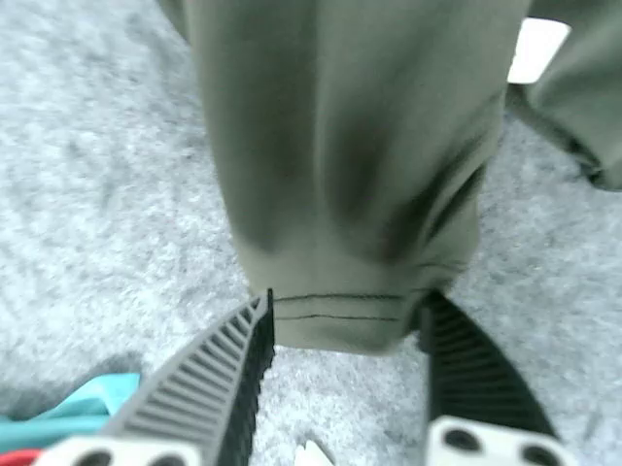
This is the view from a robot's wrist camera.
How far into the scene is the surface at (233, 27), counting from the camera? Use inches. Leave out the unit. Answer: 5.3
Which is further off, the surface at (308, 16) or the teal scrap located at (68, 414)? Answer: teal scrap located at (68, 414)
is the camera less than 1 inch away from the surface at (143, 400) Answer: No
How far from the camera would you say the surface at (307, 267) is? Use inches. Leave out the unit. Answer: 6.3
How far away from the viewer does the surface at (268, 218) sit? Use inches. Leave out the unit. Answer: 6.2
